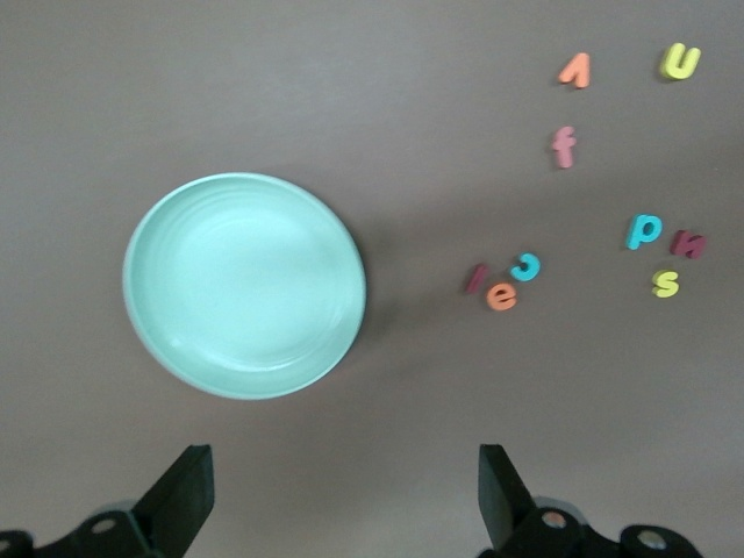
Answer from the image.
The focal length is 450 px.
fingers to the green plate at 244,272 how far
10.2 inches

